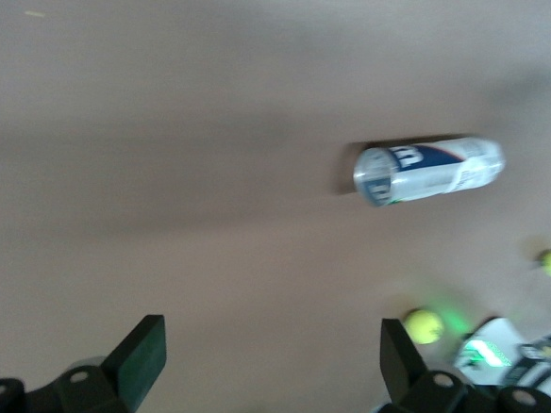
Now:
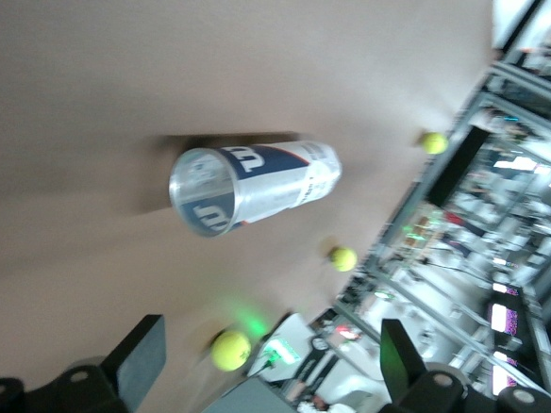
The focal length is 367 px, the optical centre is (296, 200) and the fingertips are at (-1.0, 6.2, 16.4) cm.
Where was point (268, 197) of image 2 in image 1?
[421, 184]
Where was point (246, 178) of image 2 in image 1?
[404, 171]
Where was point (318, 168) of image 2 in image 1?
[473, 163]
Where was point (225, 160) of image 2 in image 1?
[391, 157]
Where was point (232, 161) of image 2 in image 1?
[395, 159]
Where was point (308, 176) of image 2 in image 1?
[461, 170]
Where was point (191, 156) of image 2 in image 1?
[369, 153]
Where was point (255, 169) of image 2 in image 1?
[412, 164]
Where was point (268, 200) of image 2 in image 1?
[421, 186]
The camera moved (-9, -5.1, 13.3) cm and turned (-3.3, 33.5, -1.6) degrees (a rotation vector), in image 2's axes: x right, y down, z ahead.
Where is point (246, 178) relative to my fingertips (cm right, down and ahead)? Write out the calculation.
Match in image 1: (404, 171)
Lens distortion: small
Without the rotation = (404, 171) rotated by (3.3, -33.5, 1.6) degrees = (184, 149)
Parallax in x = 184 - 246 = -62 px
Pixels from centre = 184 - 296 = -112 px
Depth = (focal length × move right - pixels from centre × move ahead) / parallax = (367 × (-9) - (-112) × 13.3) / (-62) = (-3303 - (-1489.6)) / (-62) = -1813.4 / (-62) = 29.2 cm
Right of the camera = (x - centre x) × depth / focal length = (246 - 296) × 29.2 / 367 = -4.0 cm
Down from the camera = (y - centre y) × depth / focal length = (178 - 200) × 29.2 / 367 = -1.8 cm
From the fingertips = (right, down, depth) - fingertips = (-4.0, -1.8, 29.2) - (-1.0, 6.2, 16.4) = (-3.0, -8.0, 12.8) cm
If I closed now, would that point be between the fingertips? no
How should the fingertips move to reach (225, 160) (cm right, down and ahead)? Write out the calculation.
Match in image 1: (391, 157)
Lens distortion: small
Without the rotation = (391, 157) rotated by (3.3, -33.5, 1.6) degrees = (171, 133)
Parallax in x = 171 - 225 = -54 px
Pixels from centre = 171 - 296 = -125 px
Depth = (focal length × move right - pixels from centre × move ahead) / parallax = (367 × (-9) - (-125) × 13.3) / (-54) = (-3303 - (-1662.5)) / (-54) = -1640.5 / (-54) = 30.4 cm
Right of the camera = (x - centre x) × depth / focal length = (225 - 296) × 30.4 / 367 = -5.9 cm
Down from the camera = (y - centre y) × depth / focal length = (160 - 200) × 30.4 / 367 = -3.3 cm
From the fingertips = (right, down, depth) - fingertips = (-5.9, -3.3, 30.4) - (-1.0, 6.2, 16.4) = (-4.9, -9.5, 14.0) cm
If I closed now, would that point be between the fingertips? no
